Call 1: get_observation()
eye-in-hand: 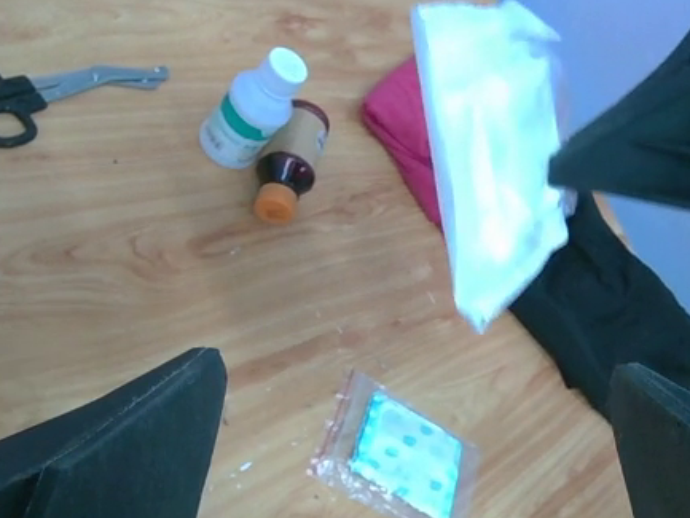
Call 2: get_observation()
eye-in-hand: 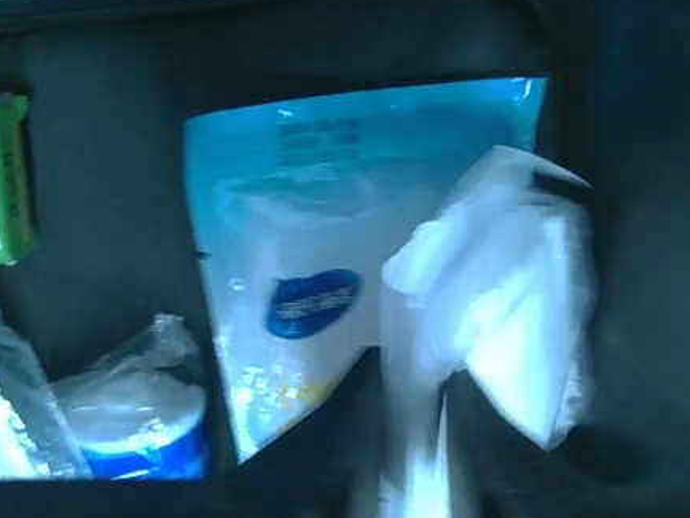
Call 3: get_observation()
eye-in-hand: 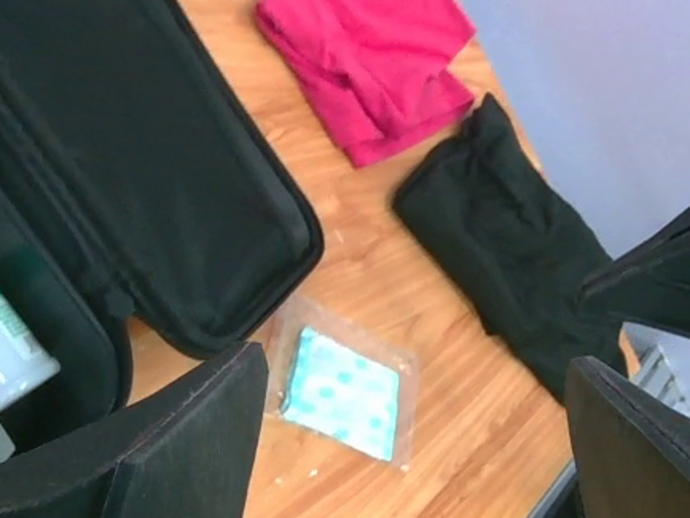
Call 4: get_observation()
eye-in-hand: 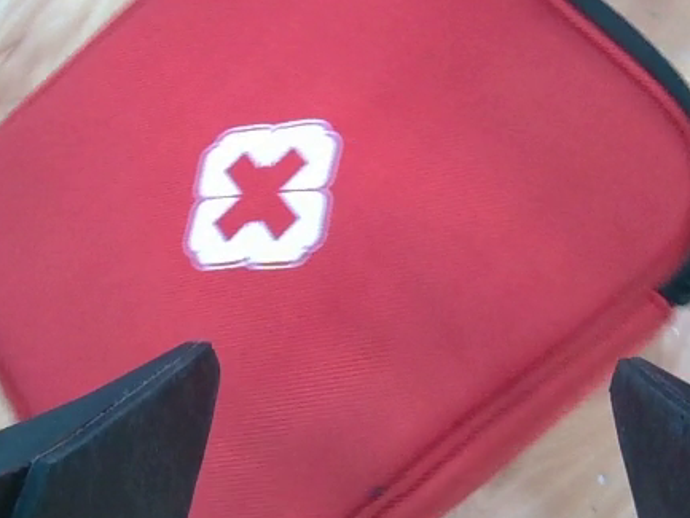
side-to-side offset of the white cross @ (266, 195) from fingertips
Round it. Best guess: 5 cm left.
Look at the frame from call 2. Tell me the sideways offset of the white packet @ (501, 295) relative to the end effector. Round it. It's 2 cm right.
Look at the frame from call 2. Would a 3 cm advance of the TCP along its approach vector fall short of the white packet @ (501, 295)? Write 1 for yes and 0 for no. 0
